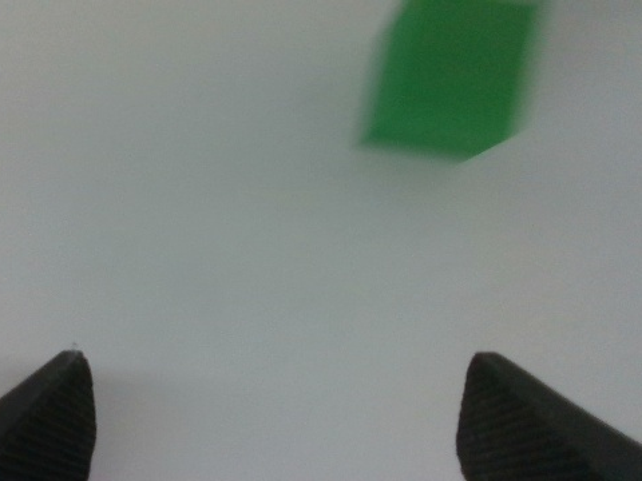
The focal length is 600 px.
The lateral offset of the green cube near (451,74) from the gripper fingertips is 7.0 cm right.
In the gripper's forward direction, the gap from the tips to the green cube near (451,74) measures 13.0 cm.
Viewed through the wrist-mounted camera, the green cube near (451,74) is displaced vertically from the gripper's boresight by 5.3 cm up.
